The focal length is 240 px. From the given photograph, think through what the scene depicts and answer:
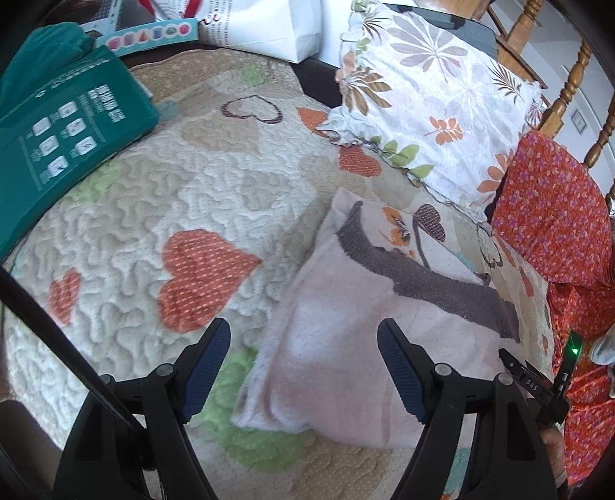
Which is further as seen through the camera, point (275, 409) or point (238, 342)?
point (238, 342)

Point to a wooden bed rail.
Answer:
(568, 84)

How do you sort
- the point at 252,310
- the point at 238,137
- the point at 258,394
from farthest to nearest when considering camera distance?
the point at 238,137 → the point at 252,310 → the point at 258,394

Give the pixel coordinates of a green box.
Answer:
[57,139]

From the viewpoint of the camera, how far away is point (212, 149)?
0.843 feet

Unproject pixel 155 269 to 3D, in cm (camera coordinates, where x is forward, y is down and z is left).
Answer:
(16.4, 0.9, 12.1)

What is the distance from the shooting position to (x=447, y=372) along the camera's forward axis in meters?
0.065

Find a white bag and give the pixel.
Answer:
(277, 23)

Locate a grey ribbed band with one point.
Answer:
(430,284)

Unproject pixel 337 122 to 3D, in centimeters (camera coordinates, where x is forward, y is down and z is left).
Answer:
(37.5, -24.4, -6.0)

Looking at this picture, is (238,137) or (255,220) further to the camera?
(238,137)

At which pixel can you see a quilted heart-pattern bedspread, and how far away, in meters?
[165, 200], 0.197 meters

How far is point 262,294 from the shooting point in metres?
0.188

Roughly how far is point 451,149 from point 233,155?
0.388 meters

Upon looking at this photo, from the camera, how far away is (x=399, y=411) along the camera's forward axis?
153 millimetres

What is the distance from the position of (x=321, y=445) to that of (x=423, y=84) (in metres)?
0.557

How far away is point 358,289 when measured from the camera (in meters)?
0.185

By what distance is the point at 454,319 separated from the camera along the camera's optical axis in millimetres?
217

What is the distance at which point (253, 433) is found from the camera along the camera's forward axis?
0.128m

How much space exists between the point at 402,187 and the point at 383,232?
140 mm

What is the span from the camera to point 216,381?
0.456 ft

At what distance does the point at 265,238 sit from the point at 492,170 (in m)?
0.479

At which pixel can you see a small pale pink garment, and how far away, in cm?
(338, 365), 15.9 cm
